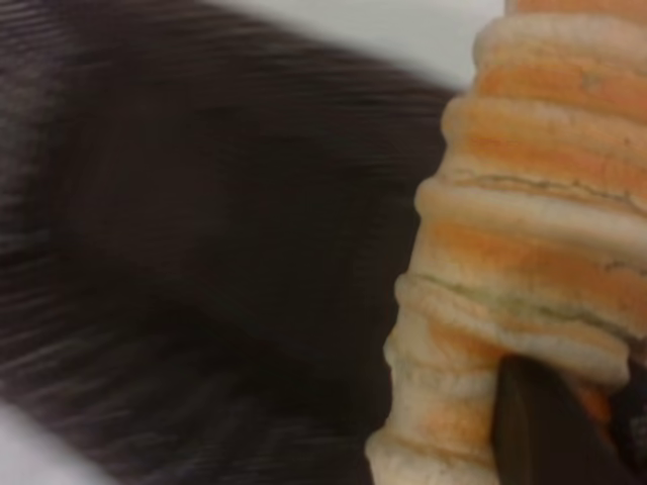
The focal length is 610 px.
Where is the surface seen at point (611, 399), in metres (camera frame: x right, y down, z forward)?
(0.053, 0.028, 0.112)

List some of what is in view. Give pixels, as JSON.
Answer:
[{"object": "bread", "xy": [536, 253]}, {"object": "dark basket weave", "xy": [202, 253]}]

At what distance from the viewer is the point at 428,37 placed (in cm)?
30.7

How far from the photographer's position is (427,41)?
30.7 cm

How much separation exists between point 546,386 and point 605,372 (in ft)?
0.048

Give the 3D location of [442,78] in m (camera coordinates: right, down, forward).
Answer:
(0.060, -0.082, 0.298)

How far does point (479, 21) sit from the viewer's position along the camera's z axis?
299mm

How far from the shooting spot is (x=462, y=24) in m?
0.302

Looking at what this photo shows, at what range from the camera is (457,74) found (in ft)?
0.972

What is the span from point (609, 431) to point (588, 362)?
13mm

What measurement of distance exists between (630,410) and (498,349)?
0.079ft

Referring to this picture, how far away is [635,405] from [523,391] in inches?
0.73

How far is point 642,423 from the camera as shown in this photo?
0.341ft

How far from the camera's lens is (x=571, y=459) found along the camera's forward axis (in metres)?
0.089

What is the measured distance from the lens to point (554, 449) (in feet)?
0.298
